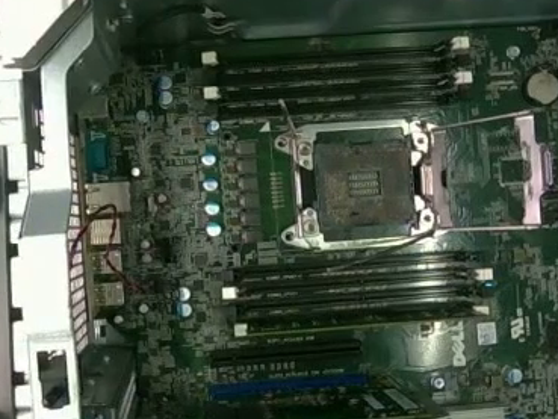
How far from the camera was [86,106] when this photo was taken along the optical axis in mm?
318

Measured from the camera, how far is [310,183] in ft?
1.19

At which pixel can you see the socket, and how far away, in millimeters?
[354,185], 366 millimeters

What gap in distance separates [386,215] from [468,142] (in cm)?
6.8

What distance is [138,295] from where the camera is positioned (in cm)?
34.7

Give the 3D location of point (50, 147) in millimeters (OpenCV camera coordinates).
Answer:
(-84, -23, 212)

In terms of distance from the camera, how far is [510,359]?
14.95 inches

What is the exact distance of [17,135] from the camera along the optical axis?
21.1cm

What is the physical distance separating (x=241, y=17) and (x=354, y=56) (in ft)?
0.26

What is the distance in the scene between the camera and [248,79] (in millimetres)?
358

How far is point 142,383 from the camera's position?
1.138ft

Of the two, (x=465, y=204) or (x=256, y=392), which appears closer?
(x=256, y=392)

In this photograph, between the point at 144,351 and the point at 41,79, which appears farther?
the point at 144,351

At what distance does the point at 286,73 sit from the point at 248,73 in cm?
2.3

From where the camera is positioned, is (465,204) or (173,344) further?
(465,204)

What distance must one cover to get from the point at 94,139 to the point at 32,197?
137 mm

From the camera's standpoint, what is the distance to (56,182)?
212 millimetres

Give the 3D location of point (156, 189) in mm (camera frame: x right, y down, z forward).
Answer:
(-73, -12, 351)
